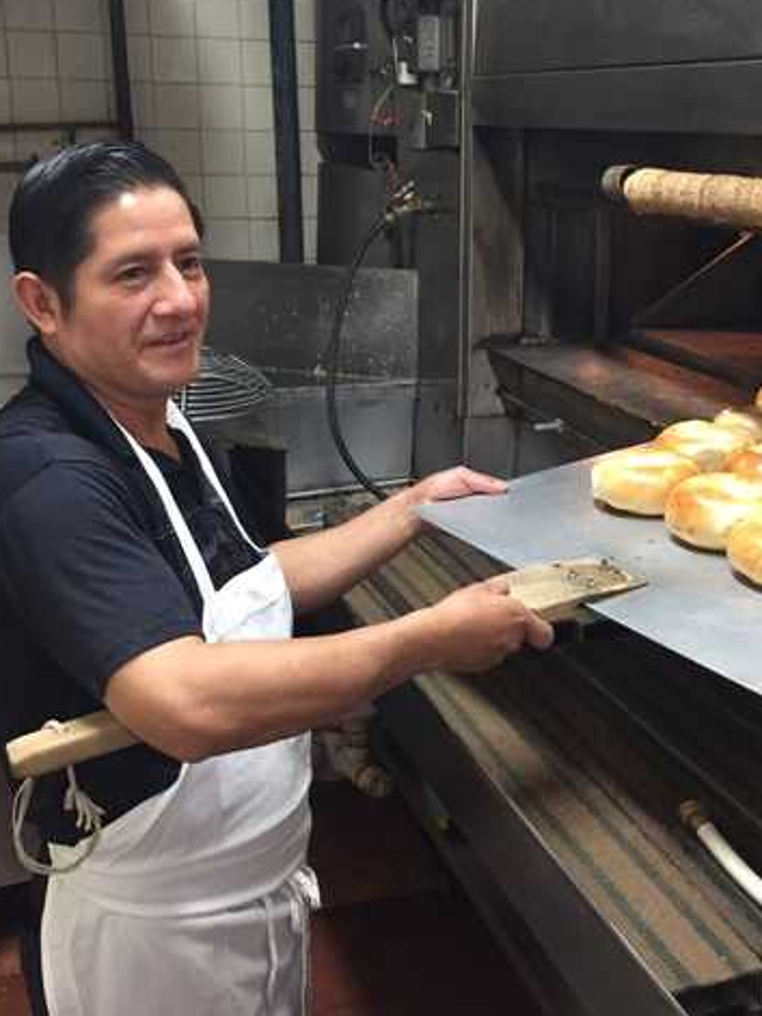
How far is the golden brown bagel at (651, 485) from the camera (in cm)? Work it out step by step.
Edges: (590, 468), (702, 468)
True span ≈ 12.6 cm
Apparent span = 702 - 590 = 112 px
Focal length ≈ 1190 px
Distance = focal length × true span / apparent span = 1190 × 12.6 / 112 = 133.9 cm
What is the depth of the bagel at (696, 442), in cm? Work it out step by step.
Edges: (652, 440), (753, 440)
True span ≈ 12.0 cm
Apparent span = 753 - 652 = 101 px
Distance = focal length × true span / apparent span = 1190 × 12.0 / 101 = 141.4 cm
